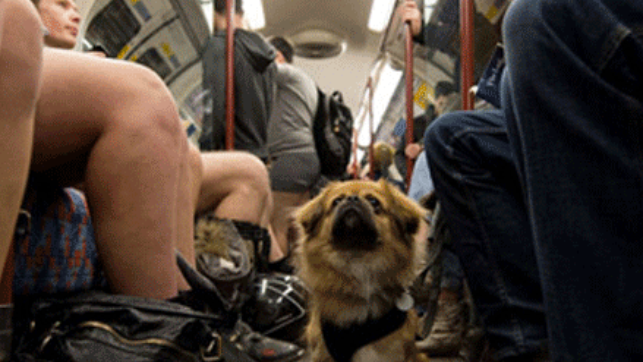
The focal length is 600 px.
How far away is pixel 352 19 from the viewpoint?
7428mm

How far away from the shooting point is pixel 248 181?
2924 millimetres

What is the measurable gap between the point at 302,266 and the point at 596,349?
156cm

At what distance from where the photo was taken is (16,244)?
4.03ft

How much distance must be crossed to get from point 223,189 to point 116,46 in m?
2.83

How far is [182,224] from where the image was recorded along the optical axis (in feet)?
5.02

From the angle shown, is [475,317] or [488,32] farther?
[488,32]

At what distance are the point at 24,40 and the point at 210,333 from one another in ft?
2.01

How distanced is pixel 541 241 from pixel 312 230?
1551mm

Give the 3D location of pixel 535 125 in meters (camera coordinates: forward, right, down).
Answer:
(0.74, 0.27, -0.07)

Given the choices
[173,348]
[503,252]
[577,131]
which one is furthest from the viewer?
[503,252]

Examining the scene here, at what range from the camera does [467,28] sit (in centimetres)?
287

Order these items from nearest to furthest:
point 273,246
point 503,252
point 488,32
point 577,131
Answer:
1. point 577,131
2. point 503,252
3. point 273,246
4. point 488,32

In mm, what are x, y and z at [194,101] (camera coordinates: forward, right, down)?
(7379, -1469, -925)

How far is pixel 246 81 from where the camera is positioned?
156 inches

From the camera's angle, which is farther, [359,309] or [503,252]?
[359,309]

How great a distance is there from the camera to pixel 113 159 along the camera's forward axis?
4.04ft

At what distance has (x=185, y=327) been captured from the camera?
1.12 m

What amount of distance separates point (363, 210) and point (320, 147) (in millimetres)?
2383

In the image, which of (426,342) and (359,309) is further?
(426,342)

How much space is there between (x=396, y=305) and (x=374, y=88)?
6.68m

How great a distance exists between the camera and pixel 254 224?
2.85 meters

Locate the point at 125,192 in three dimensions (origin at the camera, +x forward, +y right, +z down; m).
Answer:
(1.22, -0.37, 0.02)
